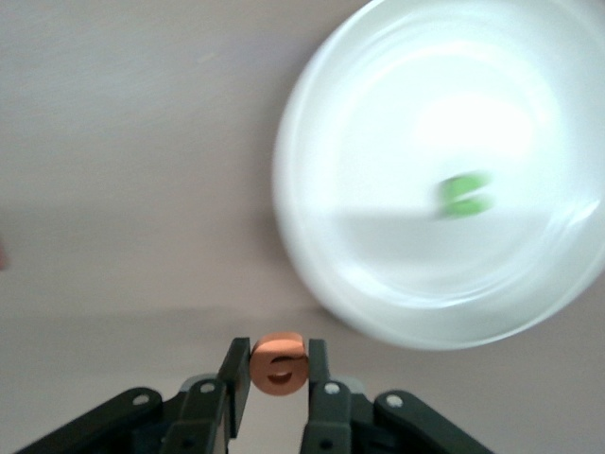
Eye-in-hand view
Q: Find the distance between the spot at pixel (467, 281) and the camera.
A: Estimated at 0.226 m.
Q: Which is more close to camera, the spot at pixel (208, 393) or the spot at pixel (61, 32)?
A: The spot at pixel (208, 393) is nearer.
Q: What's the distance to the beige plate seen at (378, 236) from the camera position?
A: About 0.216 m.
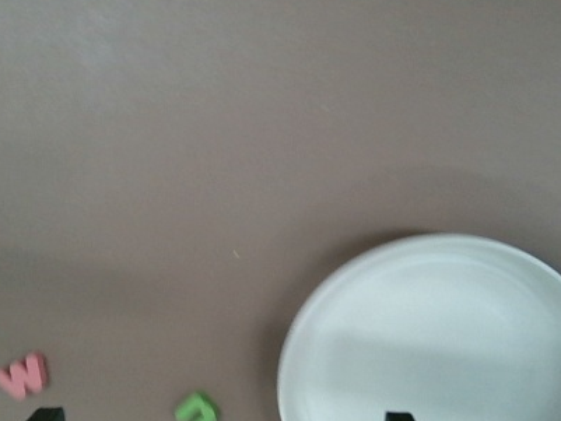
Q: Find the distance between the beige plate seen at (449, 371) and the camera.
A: Estimated at 0.345 m.
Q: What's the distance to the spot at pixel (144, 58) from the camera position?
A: About 0.334 m.
